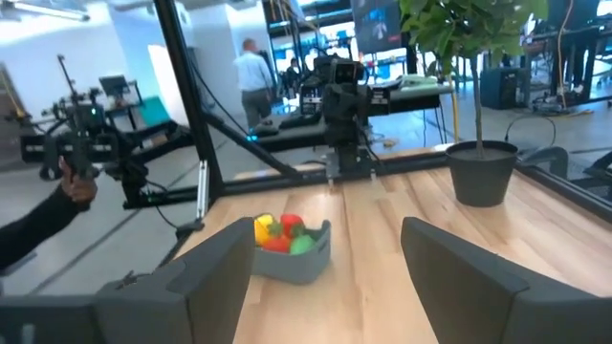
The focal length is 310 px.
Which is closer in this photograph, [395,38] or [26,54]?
[395,38]

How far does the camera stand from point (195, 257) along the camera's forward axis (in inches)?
2.88

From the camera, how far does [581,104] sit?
11.943ft

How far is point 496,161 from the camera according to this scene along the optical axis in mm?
517

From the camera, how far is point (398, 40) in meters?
1.011

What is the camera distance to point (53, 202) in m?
0.658

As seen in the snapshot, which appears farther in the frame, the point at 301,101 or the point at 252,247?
the point at 301,101

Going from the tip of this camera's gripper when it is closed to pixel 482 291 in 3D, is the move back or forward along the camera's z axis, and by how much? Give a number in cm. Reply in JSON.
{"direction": "back", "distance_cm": 4.2}

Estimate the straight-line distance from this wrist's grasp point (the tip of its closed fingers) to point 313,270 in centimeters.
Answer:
35.7

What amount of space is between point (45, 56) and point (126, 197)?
4877 millimetres

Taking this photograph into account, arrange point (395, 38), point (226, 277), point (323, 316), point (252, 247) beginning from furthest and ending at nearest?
1. point (395, 38)
2. point (323, 316)
3. point (252, 247)
4. point (226, 277)

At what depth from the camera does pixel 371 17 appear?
1168 mm

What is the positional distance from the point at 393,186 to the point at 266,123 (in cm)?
73.3

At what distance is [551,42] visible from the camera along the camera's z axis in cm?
365.1

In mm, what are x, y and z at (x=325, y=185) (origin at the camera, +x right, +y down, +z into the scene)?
(56, 30, 795)

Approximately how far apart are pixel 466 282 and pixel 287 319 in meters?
0.365

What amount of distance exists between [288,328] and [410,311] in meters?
0.150

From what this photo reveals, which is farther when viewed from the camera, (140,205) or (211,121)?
(140,205)

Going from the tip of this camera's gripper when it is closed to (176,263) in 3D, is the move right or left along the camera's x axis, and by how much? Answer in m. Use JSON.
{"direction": "left", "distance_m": 0.039}

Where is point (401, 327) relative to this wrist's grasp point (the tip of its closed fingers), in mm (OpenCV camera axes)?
(102, 158, 245)

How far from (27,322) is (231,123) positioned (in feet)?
2.704

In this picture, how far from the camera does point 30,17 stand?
411.7cm

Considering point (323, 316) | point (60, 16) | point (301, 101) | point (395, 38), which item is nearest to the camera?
point (323, 316)

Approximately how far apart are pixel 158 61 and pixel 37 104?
1.743m

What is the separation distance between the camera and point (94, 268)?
2.019 meters

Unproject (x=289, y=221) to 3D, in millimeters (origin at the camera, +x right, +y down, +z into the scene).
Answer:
(-22, 74, 485)

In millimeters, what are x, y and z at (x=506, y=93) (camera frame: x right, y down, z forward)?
(2614, -1043, 3962)
